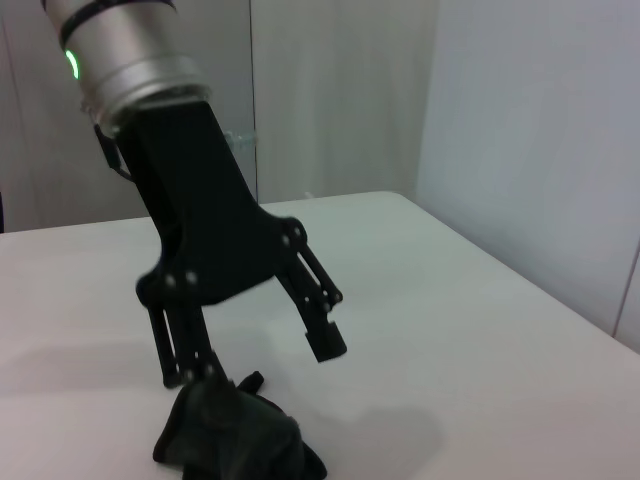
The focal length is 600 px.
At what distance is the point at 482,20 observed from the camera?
2.340 ft

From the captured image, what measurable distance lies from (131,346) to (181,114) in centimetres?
28.1

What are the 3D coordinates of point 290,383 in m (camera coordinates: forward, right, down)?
(0.475, -0.028, 0.111)

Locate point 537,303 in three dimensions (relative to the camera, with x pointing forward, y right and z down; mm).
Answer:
(600, 208, 61)

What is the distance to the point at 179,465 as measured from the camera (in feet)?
1.30

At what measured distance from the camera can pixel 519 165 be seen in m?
0.68

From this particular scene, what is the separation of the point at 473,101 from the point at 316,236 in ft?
0.84

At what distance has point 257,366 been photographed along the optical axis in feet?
1.61

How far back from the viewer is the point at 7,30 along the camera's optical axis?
123.9cm

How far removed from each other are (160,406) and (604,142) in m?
0.46

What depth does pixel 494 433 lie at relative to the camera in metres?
0.43

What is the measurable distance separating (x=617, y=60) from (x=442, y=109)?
0.28 m

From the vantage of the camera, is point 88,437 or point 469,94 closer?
point 88,437

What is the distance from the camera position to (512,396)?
1.551 ft

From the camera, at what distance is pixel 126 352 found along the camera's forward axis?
1.655 feet

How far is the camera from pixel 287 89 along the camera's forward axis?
1305 mm

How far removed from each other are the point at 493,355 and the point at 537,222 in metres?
0.21

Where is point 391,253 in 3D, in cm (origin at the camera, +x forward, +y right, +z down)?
(68.6, 7.4, 1.3)

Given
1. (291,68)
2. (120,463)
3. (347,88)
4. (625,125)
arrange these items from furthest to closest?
(291,68) > (347,88) > (625,125) > (120,463)

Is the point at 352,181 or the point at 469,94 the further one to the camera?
the point at 352,181

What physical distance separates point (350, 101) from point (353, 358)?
0.67 metres

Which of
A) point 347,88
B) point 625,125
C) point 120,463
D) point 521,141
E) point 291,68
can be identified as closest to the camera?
point 120,463
